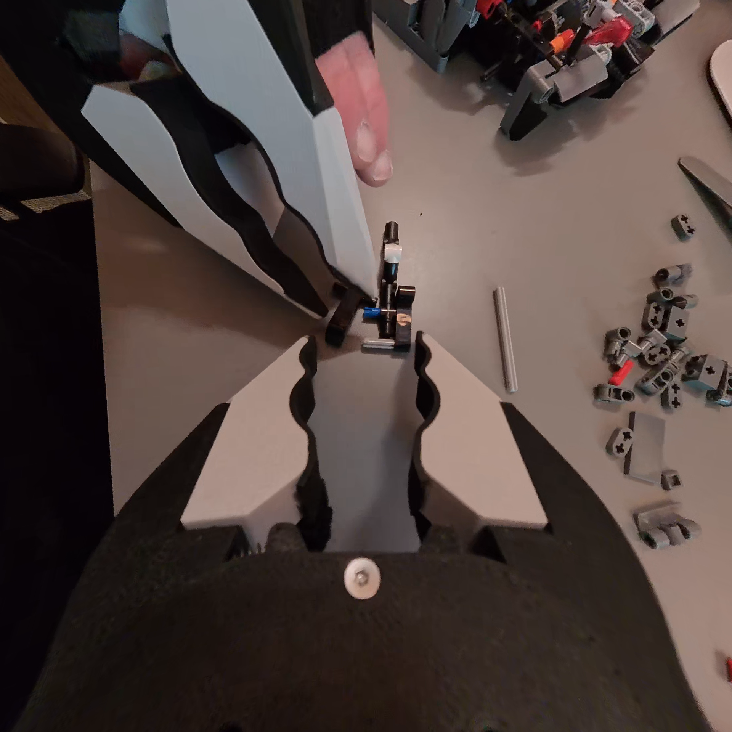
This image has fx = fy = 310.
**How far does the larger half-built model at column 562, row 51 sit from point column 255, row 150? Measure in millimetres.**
179 mm

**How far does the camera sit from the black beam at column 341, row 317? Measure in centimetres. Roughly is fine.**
15 cm

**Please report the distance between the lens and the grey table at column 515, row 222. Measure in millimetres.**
177 mm

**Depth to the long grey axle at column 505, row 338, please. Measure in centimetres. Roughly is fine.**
16 cm

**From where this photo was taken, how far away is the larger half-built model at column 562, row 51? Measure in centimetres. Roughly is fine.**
17 cm

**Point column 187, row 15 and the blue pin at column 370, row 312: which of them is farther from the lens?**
the blue pin at column 370, row 312

